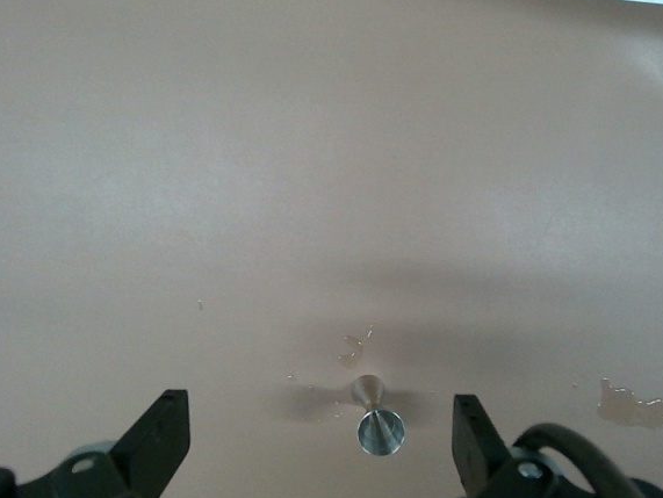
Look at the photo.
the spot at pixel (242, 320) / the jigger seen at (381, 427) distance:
0.209 m.
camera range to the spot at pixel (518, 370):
0.572 m.
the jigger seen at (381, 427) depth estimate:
0.463 m.
